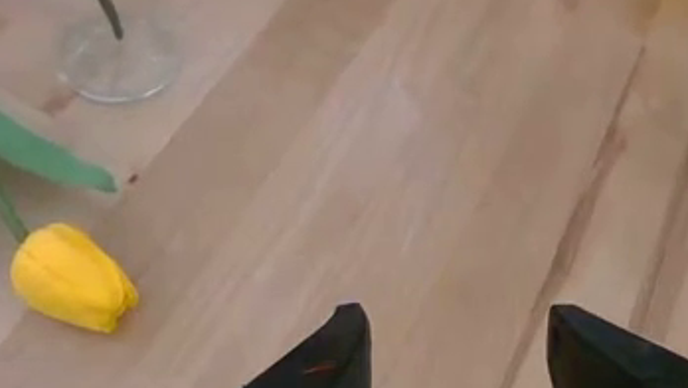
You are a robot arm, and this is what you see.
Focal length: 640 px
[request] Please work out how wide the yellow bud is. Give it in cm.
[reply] 4.4 centimetres.
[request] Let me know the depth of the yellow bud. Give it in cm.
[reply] 23.5 centimetres.
